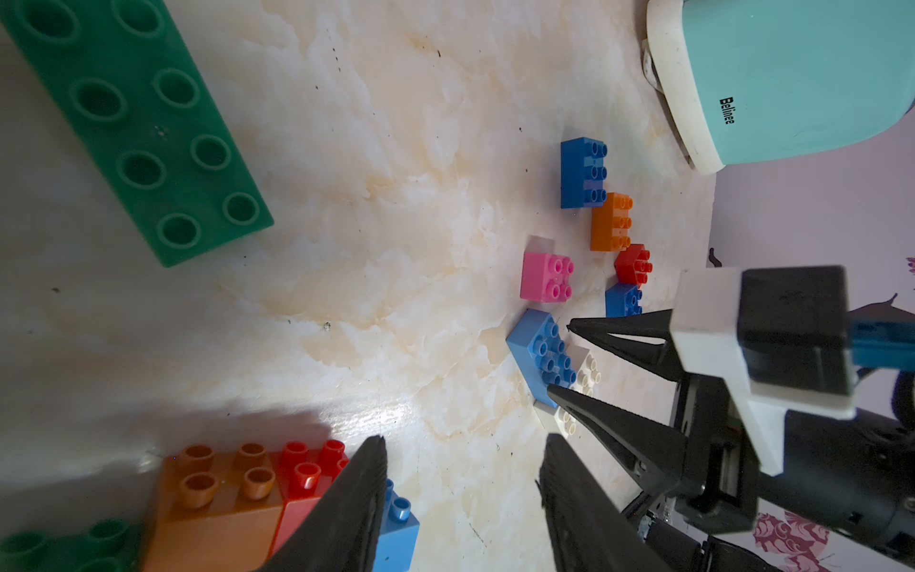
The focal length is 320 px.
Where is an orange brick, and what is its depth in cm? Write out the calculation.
Location: (611, 223)
Endpoints: (592, 221), (631, 222)
Apparent size = sqrt((631 - 592)^2 + (222 - 221)^2) = 39 px
Physical size: about 3.4 cm
Distance = focal length * physical size / apparent size = 320 * 3.4 / 39 = 27.9 cm
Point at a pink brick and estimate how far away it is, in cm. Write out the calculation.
Location: (548, 270)
Endpoints: (522, 275), (568, 279)
Apparent size = sqrt((568 - 522)^2 + (279 - 275)^2) = 46 px
Physical size: about 3.4 cm
Distance = focal length * physical size / apparent size = 320 * 3.4 / 46 = 23.7 cm
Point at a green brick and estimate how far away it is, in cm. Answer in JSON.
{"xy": [106, 52], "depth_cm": 7.7}
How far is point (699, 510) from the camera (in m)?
0.156
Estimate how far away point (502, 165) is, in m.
0.202
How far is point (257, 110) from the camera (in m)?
0.115
